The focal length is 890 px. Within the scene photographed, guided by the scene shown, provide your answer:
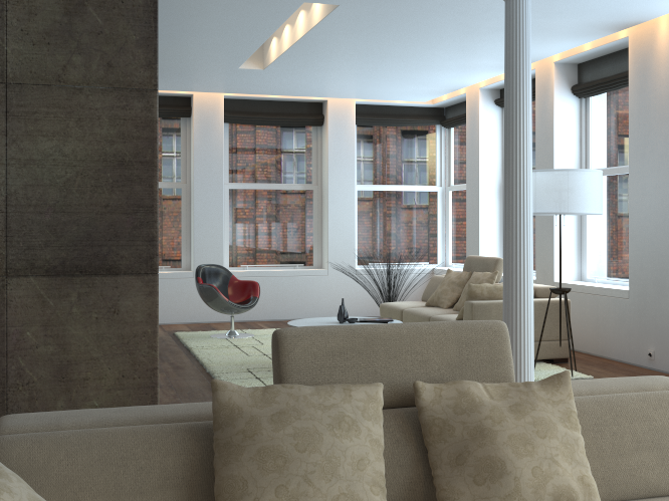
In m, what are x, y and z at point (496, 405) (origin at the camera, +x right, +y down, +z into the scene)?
(0.49, 0.47, 2.69)

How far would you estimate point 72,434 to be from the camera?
2.49 m

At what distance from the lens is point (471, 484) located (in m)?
2.52

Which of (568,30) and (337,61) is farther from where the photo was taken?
(337,61)

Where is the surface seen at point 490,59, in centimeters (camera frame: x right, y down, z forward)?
(162, -198, 917)

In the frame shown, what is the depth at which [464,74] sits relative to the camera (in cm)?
1009

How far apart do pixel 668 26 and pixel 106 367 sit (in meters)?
5.46

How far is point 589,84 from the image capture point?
9038 millimetres

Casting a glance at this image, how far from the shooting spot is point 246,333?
33.9 ft

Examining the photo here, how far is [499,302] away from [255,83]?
4.48 m

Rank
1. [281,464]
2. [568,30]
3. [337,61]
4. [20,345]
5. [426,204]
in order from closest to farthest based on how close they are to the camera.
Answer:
[281,464] → [20,345] → [568,30] → [337,61] → [426,204]

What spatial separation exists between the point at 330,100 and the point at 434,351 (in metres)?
9.63

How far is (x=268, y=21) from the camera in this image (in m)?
7.51

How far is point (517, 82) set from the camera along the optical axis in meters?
5.14

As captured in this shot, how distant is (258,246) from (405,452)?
31.8 ft

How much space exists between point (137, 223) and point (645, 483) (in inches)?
119

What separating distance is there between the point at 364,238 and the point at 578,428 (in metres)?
10.00

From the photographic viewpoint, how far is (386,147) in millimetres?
12775

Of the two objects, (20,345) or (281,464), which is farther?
(20,345)

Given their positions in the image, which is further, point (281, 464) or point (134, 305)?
point (134, 305)

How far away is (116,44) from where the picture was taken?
481 cm

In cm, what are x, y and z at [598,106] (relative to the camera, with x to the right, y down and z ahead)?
(275, -150, 918)

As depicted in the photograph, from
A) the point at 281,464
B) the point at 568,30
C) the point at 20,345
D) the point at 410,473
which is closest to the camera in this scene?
the point at 281,464
